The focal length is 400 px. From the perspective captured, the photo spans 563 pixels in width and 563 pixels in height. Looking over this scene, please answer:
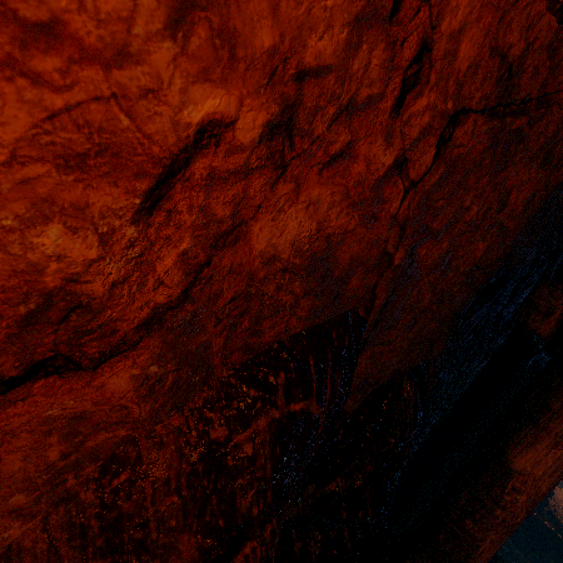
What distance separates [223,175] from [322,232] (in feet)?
1.80

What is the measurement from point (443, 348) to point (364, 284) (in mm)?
1114

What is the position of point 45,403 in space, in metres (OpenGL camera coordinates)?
(-0.61, -0.31, -1.07)

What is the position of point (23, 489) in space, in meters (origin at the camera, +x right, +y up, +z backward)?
(-0.76, -0.61, -1.23)

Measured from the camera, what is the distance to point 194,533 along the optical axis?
1480 mm

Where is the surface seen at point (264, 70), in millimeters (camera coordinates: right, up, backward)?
(-37, 479, -891)

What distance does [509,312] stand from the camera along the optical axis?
2.98m

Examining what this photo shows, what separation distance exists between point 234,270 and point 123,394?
0.49 metres

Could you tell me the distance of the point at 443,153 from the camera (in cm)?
159

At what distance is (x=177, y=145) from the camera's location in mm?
866

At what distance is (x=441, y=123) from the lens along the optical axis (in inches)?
58.5

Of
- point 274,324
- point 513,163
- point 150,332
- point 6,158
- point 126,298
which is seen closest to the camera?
point 6,158

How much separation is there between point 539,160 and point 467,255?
58 cm

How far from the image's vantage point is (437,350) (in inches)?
97.2

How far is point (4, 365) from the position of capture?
93 cm

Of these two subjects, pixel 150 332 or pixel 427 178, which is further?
pixel 427 178

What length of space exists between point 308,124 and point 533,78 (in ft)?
3.86

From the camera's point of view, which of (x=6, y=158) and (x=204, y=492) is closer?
(x=6, y=158)

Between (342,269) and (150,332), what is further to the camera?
(342,269)

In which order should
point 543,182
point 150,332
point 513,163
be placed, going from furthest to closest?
point 543,182 → point 513,163 → point 150,332

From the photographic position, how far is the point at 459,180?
68.5 inches

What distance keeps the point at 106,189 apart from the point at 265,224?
54 cm

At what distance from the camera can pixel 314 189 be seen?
1.32m
